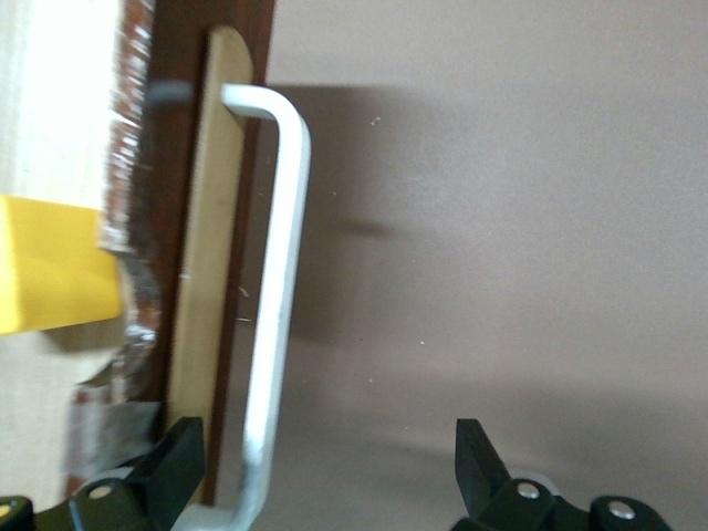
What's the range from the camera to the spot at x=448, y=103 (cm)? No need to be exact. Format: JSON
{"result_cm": 28}
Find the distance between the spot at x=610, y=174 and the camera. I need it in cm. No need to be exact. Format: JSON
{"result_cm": 25}
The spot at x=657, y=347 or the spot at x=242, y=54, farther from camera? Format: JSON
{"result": "spot at x=657, y=347"}
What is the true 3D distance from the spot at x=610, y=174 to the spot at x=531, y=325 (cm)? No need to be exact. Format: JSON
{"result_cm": 10}
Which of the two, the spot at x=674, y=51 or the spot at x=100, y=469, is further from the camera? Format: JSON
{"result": "spot at x=674, y=51"}
